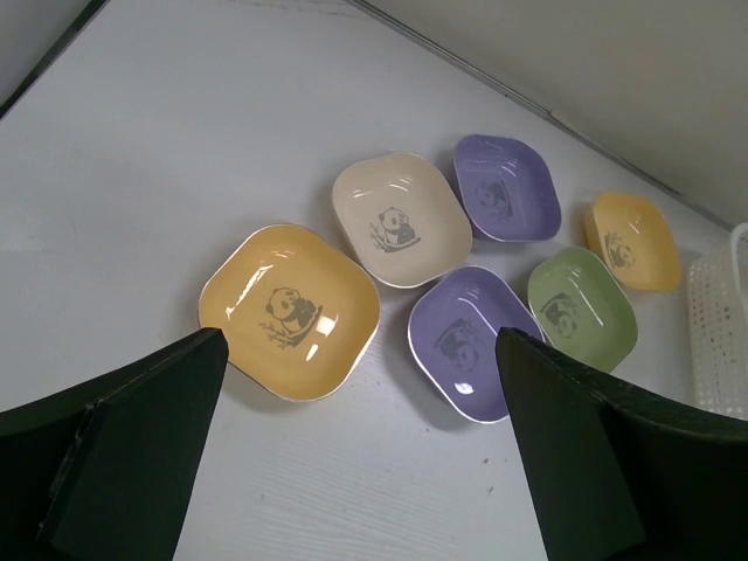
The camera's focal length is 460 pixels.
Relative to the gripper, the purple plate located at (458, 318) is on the right.
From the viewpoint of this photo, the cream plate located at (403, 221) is 50.1cm away.
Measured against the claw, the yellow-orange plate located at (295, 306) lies left.
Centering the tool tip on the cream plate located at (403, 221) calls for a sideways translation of 3.6cm to the right.
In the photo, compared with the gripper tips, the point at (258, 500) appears lower.
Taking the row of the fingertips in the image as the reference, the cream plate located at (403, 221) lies above it.
